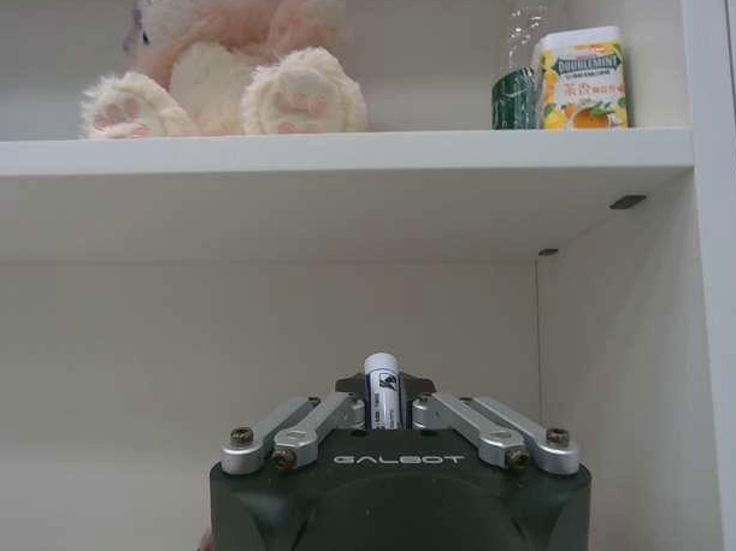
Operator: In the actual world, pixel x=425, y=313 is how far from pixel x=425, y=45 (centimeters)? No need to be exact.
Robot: 27 cm
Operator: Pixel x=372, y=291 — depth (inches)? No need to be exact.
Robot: 17 in
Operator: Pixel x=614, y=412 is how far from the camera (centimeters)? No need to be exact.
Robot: 28 cm
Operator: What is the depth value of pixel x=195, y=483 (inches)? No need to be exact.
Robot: 17 in
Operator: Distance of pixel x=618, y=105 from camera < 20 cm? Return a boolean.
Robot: False
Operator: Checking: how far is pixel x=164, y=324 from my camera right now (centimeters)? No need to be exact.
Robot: 45 cm
